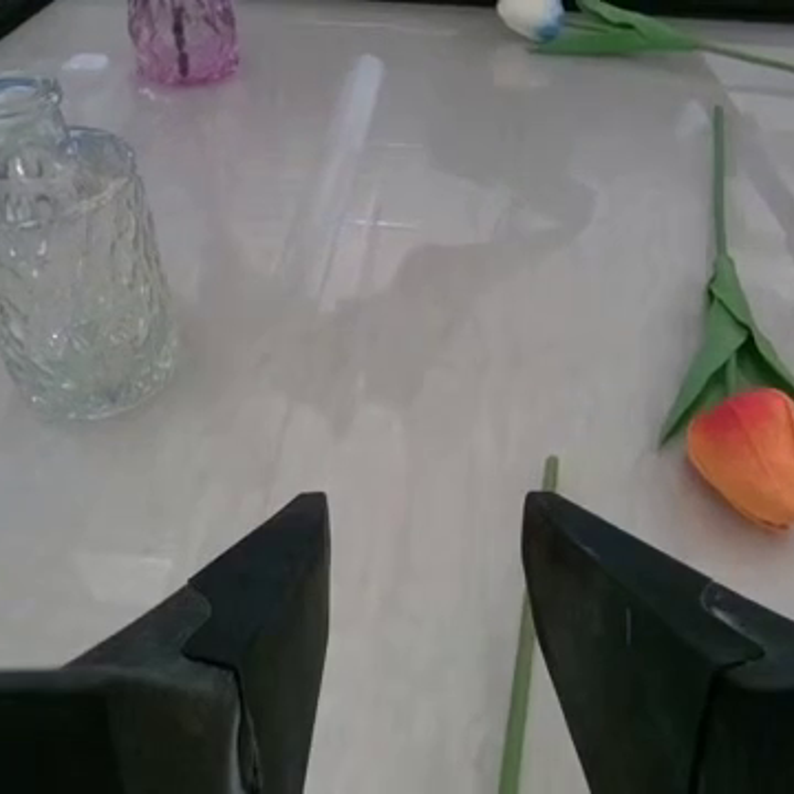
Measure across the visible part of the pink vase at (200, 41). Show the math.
Actual size ~ 6.6 cm
Edges: (133, 41), (237, 41)
Apparent size = 237 - 133 = 104 px
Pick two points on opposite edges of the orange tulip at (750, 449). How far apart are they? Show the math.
Actual size ~ 4.3 cm
Edges: (727, 398), (787, 528)
Apparent size = sqrt((787 - 727)**2 + (528 - 398)**2) = 143 px
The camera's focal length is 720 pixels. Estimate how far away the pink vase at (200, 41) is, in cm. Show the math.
Depth = focal length * actual size / apparent size = 720 * 6.6 / 104 = 45.7 cm
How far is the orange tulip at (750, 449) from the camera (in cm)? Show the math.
Depth = focal length * actual size / apparent size = 720 * 4.3 / 143 = 21.7 cm
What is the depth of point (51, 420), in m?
0.261
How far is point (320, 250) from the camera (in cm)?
33.6
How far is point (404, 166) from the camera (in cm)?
39.2
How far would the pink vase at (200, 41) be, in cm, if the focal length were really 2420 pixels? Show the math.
Depth = focal length * actual size / apparent size = 2420 * 6.6 / 104 = 153.6 cm
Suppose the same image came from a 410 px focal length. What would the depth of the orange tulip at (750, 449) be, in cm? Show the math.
Depth = focal length * actual size / apparent size = 410 * 4.3 / 143 = 12.3 cm
